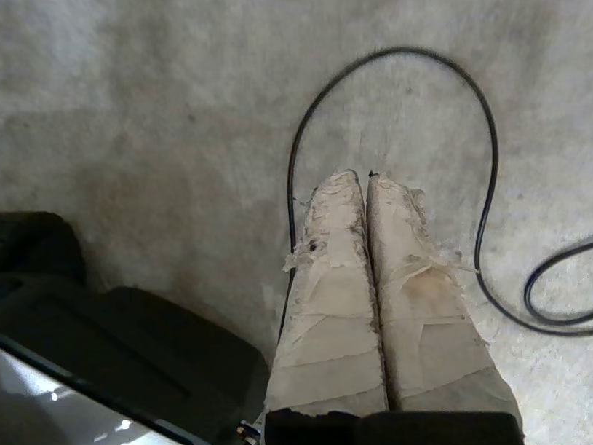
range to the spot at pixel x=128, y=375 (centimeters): 32.4
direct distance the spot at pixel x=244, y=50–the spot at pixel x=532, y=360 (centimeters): 46.6
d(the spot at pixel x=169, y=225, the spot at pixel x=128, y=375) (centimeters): 21.7
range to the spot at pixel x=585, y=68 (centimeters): 41.7
